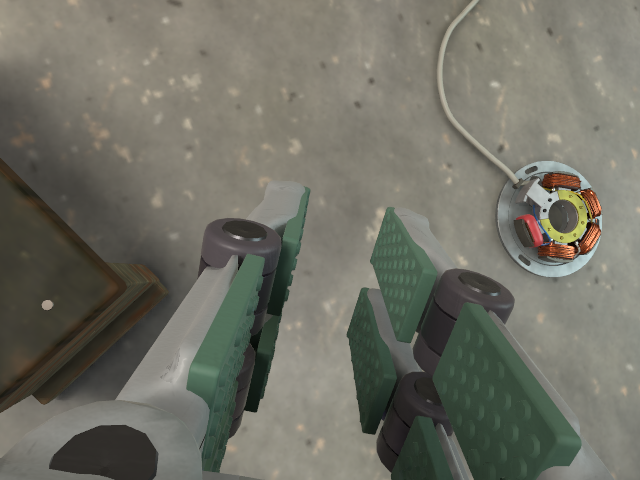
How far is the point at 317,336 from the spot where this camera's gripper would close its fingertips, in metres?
0.303

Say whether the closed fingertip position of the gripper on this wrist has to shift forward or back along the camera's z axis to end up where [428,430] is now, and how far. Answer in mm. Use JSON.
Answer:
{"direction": "back", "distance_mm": 36}

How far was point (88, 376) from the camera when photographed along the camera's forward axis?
0.381 metres

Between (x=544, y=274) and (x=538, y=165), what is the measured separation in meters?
0.120

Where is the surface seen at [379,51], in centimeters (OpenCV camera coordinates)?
(6.3, -20.0, 45.3)

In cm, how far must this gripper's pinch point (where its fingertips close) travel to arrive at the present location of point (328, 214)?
30.6

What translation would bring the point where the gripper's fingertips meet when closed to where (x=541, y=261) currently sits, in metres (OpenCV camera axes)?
(0.239, 0.008, 0.338)

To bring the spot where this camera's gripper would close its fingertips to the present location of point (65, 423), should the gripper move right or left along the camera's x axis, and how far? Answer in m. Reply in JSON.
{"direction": "left", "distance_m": 0.026}

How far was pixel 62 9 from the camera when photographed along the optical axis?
39.9cm

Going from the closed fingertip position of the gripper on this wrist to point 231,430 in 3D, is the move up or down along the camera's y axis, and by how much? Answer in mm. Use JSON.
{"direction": "down", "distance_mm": 30}

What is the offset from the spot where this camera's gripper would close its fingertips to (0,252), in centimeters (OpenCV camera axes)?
(-16.7, -0.9, 9.1)

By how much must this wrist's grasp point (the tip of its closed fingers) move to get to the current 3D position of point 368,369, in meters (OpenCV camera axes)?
(0.010, 0.021, -0.010)

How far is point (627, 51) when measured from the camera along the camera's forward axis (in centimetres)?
51.0

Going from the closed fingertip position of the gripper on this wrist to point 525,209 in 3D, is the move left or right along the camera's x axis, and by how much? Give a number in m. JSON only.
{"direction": "right", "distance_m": 0.222}

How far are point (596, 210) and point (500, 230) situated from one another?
0.103 metres

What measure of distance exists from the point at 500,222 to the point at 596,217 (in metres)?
0.120

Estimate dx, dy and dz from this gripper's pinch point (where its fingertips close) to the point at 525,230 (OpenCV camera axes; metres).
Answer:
(0.211, -0.025, 0.316)

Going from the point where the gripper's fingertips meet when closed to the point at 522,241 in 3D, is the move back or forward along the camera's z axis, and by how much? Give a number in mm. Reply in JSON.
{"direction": "forward", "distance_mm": 327}

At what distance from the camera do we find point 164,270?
15.72 inches

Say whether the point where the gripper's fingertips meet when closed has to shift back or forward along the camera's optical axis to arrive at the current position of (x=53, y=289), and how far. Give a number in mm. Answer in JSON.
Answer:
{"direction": "forward", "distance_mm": 94}
